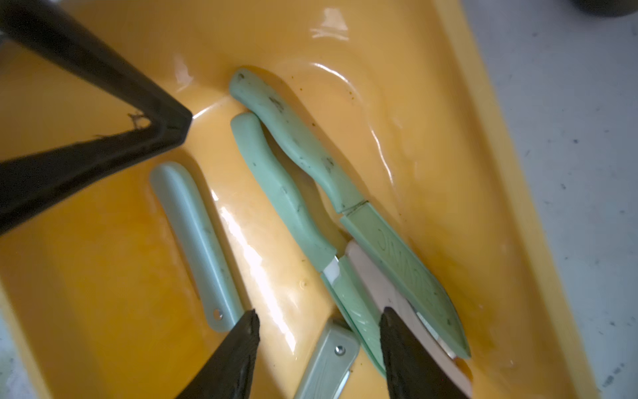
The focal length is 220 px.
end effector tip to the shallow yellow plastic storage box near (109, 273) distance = 10cm
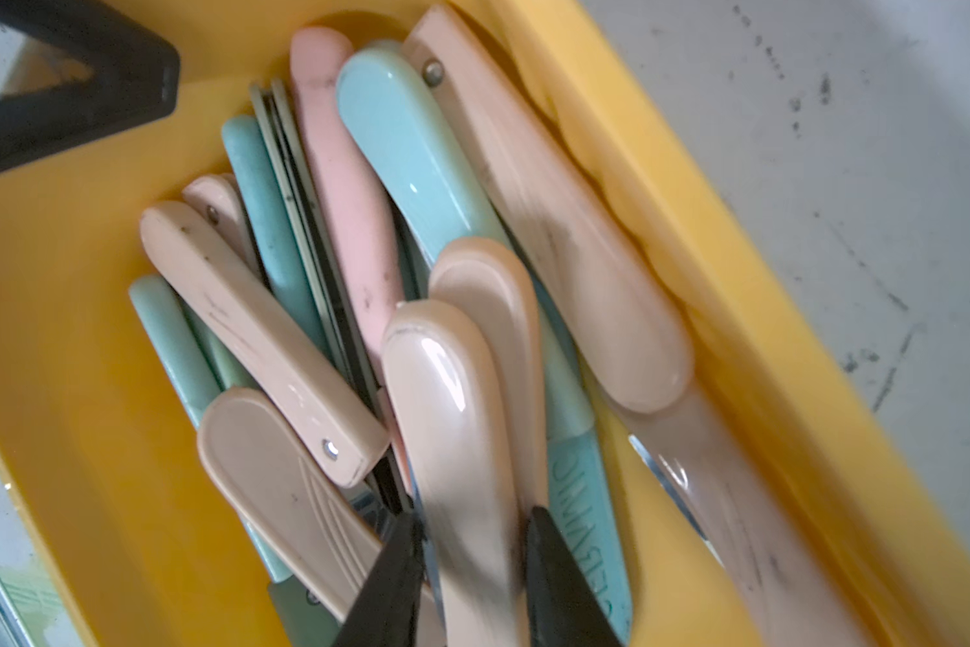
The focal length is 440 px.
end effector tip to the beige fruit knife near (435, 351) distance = 4cm
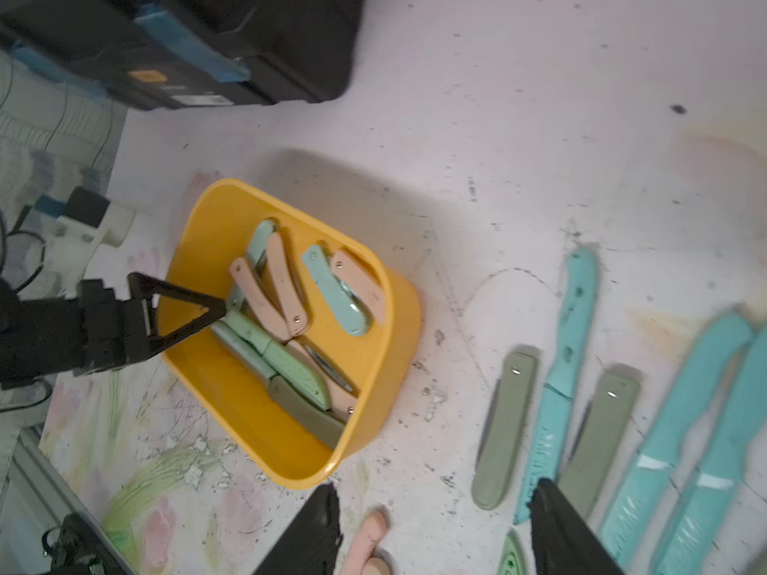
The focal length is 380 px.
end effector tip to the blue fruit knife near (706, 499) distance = 19cm
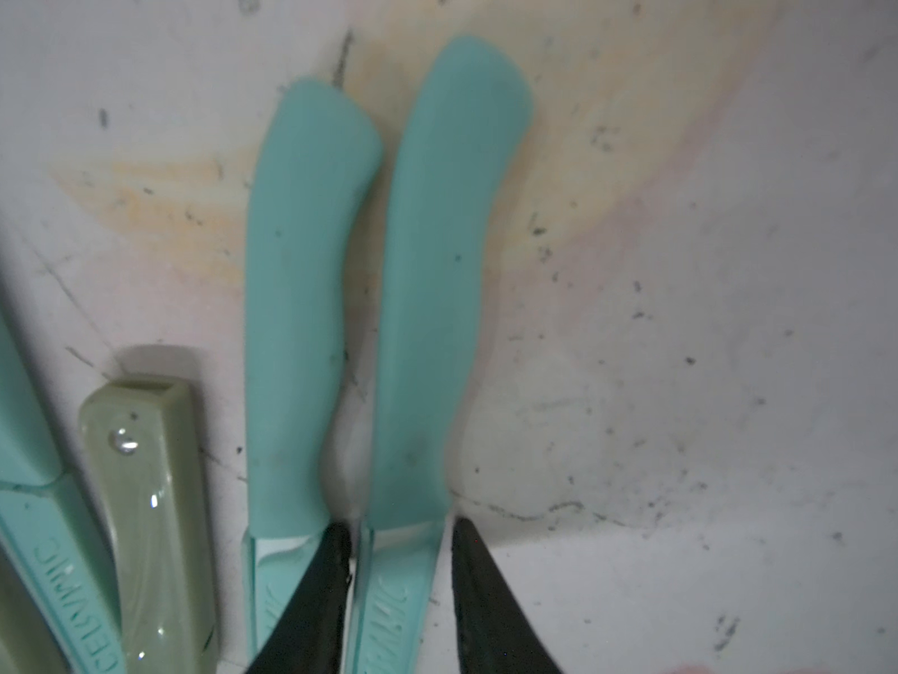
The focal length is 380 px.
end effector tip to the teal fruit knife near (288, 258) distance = 7cm
